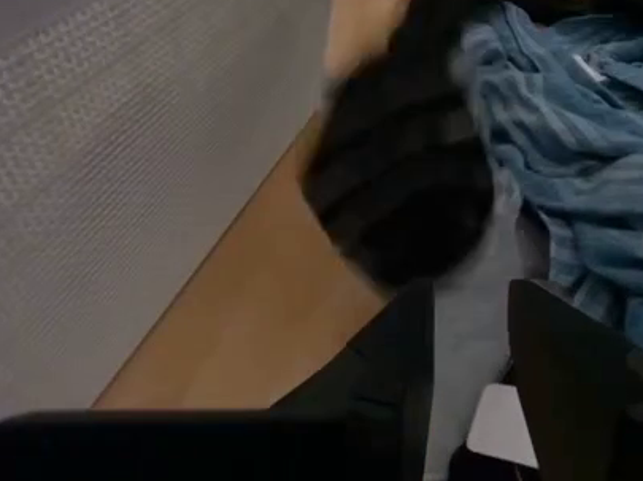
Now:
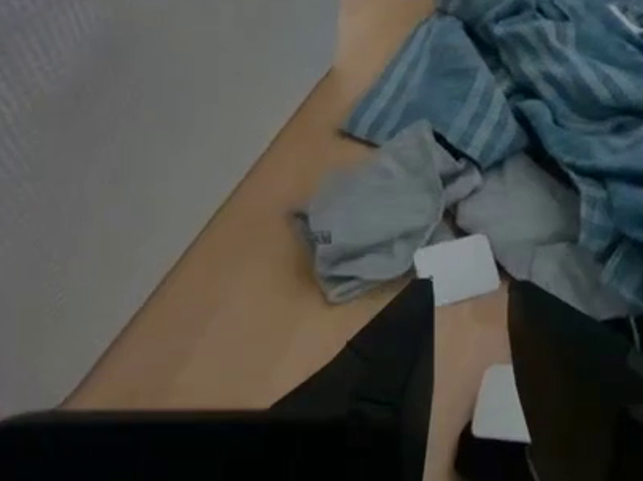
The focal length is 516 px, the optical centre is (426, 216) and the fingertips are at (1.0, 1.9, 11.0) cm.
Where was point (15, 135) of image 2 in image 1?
[50, 192]
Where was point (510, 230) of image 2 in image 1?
[486, 268]
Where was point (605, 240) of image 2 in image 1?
[572, 276]
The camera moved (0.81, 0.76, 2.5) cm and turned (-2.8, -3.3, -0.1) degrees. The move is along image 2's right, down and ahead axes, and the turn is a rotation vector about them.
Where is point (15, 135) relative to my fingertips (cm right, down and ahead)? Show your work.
In image 1: (50, 192)
Lens distortion: small
With the camera's turn undone = (50, 192) rotated by (2.8, 3.3, 0.1) degrees = (93, 167)
Parallax in x = 93 - 15 = 78 px
Pixels from centre = 93 - 426 = -333 px
Depth = (focal length × move right - pixels from centre × move ahead) / parallax = (516 × 0.81 - (-333) × 2.5) / 78 = (417.96 - (-832.5)) / 78 = 1250.46 / 78 = 16.0 cm
Right of the camera ≈ -13.0 cm
Down from the camera ≈ -2.6 cm
From the fingertips = (right, down, depth) - fingertips = (-13.0, -2.6, 16.0) - (1.0, 1.9, 11.0) = (-14.0, -4.5, 5.0) cm
Would closing now pinch that exact spot? no
